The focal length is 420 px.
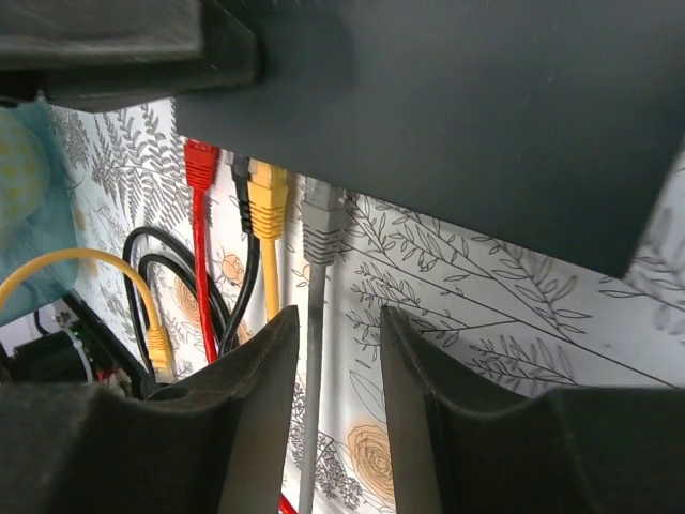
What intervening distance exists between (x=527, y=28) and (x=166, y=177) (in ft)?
0.67

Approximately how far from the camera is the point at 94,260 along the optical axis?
14.20 inches

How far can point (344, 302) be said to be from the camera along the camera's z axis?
6.58 inches

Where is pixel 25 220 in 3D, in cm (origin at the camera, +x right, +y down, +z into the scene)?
(-26.5, -3.5, 34.7)

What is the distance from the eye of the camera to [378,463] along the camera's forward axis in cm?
18.2

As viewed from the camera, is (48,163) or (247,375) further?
(48,163)

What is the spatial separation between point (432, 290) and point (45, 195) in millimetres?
356

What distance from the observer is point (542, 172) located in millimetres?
82

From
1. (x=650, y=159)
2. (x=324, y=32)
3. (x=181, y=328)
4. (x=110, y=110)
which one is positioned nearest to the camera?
(x=650, y=159)

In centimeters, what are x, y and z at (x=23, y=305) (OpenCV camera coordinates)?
(-28.5, 3.9, 37.1)

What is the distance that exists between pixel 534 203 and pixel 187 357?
0.26m

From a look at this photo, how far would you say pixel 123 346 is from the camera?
0.39 metres

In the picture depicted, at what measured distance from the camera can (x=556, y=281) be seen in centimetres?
11.1

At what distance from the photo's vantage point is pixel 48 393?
34 mm

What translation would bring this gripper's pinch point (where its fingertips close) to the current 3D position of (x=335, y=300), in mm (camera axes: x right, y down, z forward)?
(-2, -4, 21)

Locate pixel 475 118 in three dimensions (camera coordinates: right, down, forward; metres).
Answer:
(0.028, -0.030, 0.087)

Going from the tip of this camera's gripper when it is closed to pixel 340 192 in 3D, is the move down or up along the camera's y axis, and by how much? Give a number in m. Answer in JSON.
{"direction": "up", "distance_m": 0.042}

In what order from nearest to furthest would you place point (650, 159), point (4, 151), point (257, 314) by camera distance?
point (650, 159), point (257, 314), point (4, 151)

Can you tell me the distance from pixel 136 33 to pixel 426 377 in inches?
3.79

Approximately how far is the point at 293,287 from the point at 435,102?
112 mm

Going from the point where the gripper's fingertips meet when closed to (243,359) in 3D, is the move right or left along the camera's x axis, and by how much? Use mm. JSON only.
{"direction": "left", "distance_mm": 21}

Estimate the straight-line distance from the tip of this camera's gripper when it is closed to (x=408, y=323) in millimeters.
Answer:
32

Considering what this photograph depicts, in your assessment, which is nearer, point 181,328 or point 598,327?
point 598,327

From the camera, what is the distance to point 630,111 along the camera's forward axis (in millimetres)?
70

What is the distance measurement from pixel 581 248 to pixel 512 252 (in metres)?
0.04

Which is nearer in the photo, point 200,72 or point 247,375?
point 247,375

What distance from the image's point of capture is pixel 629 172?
0.07 m
